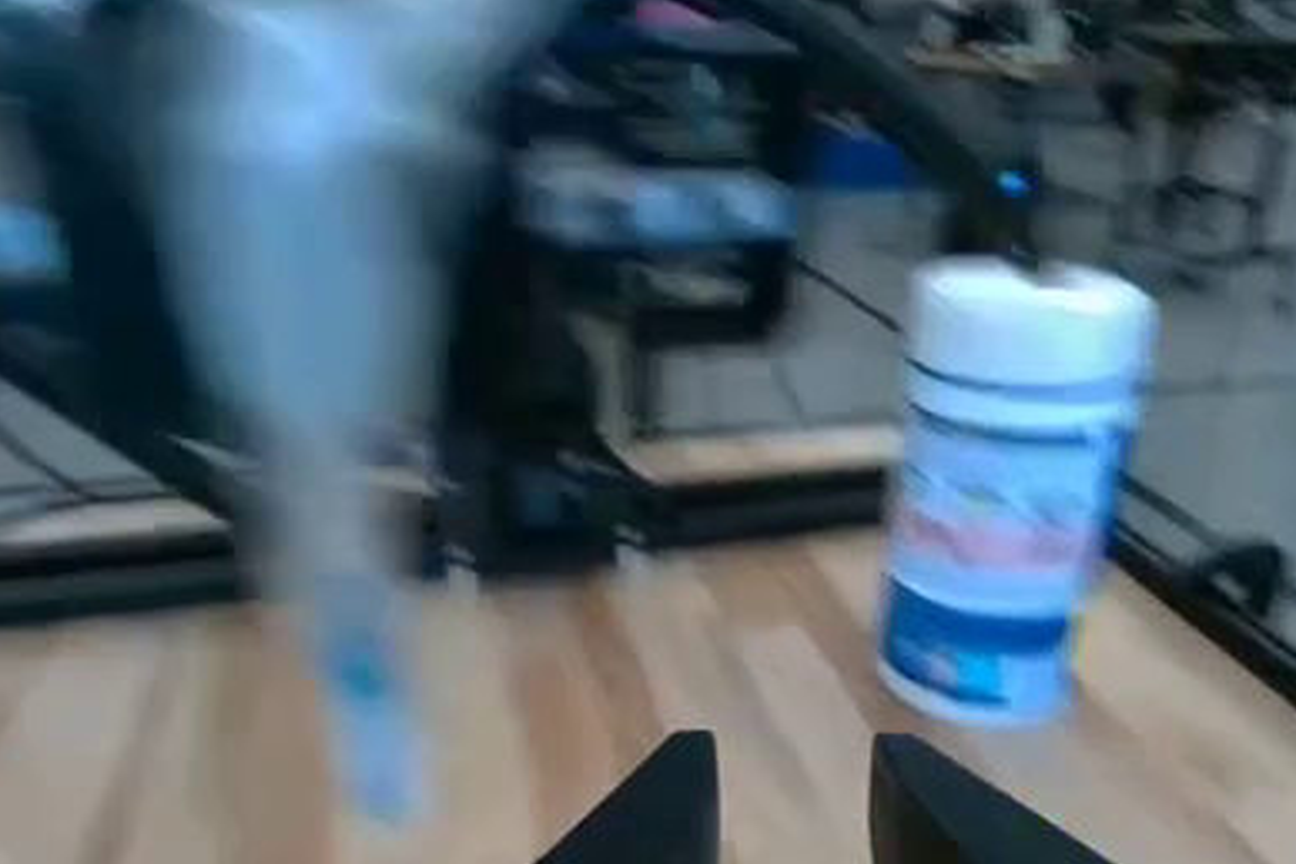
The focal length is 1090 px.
<question>Depth reading at the white canister near (1029, 356)?</question>
<answer>468 mm from the camera.</answer>
<question>The white canister near (1029, 356) less wide than 40 mm? Answer yes or no.</question>
<answer>no</answer>
<question>Work out how long the white canister near (1029, 356) is.</question>
<answer>I'd put the white canister near (1029, 356) at 218 mm.</answer>
